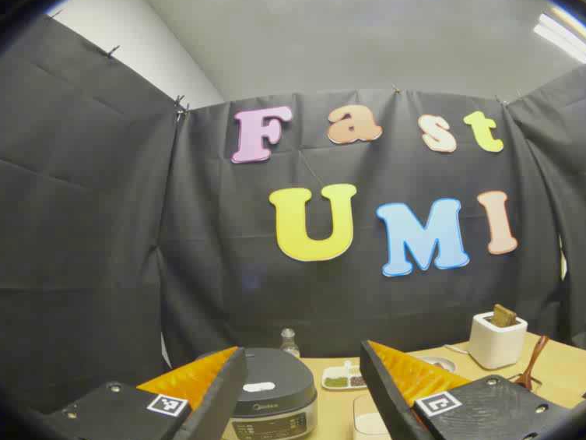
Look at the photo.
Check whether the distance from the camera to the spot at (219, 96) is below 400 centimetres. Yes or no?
Yes

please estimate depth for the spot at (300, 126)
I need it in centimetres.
113.3 centimetres

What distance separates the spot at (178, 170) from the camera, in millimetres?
1137 millimetres

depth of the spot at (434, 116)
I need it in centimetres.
98.6 centimetres

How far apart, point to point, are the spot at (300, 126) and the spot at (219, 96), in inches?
89.7 inches

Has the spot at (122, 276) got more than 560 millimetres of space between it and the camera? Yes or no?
Yes

